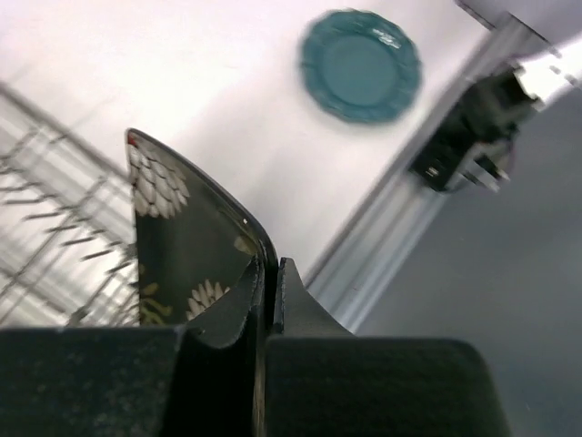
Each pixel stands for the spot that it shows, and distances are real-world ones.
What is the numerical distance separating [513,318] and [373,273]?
23.2 centimetres

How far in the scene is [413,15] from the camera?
24.87 inches

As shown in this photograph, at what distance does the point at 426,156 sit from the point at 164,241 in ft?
1.547

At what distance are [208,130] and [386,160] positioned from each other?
11.04 inches

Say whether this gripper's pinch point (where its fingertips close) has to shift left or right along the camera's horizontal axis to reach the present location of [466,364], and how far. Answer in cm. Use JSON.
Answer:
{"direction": "right", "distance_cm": 2.2}

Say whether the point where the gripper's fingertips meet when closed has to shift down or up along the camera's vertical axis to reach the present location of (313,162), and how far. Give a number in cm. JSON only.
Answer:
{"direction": "up", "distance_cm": 10.7}

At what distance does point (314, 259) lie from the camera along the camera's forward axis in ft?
1.695

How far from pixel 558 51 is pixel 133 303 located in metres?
0.616

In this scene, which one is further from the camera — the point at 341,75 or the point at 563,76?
the point at 341,75

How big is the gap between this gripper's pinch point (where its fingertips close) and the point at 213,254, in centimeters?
4.4

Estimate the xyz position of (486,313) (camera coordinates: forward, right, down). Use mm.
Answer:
(536, 298, 141)

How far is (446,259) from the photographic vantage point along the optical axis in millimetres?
543

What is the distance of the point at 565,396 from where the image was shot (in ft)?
1.735

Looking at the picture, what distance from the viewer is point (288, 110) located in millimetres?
558

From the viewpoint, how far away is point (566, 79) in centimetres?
42.3

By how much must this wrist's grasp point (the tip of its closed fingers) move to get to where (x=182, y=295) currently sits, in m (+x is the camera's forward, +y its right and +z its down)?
(0.052, -0.055, 0.024)

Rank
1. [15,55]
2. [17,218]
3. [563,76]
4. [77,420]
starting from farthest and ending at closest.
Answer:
[15,55], [17,218], [563,76], [77,420]

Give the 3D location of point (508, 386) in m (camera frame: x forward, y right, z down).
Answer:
(0.519, 0.323, 0.244)

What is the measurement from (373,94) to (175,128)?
0.317 m

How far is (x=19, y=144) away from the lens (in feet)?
1.587

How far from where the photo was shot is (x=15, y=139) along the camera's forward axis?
0.485m

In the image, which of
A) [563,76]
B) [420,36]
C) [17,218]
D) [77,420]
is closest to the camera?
[77,420]

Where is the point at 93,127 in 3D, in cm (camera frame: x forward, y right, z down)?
(50.9, -28.3, -13.4)

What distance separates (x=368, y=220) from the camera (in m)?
0.539

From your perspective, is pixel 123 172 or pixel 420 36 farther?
pixel 420 36

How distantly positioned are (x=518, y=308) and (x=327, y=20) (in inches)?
21.59

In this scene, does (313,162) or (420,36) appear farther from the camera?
(420,36)
